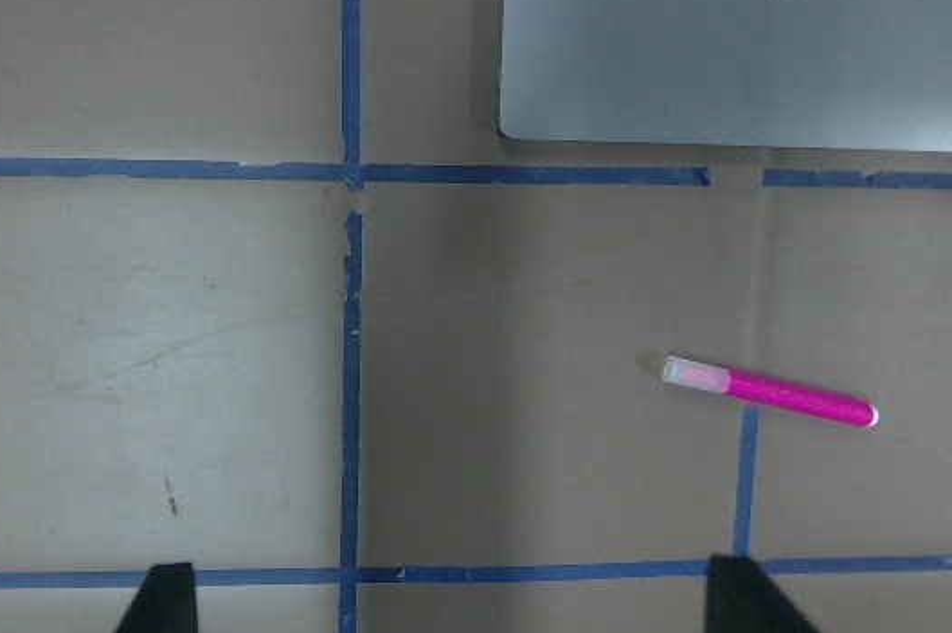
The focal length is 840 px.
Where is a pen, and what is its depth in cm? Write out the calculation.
Pixel: (767, 392)
Edges: (663, 367), (877, 416)
Size in the image = √((877 - 663)² + (416 - 367)²) = 220 px
True size ≈ 13.7 cm
Distance from the camera = focal length × true size / size in the image = 840 × 13.7 / 220 = 52.3 cm
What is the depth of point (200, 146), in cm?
46.3
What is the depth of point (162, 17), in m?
0.449
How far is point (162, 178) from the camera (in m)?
0.465
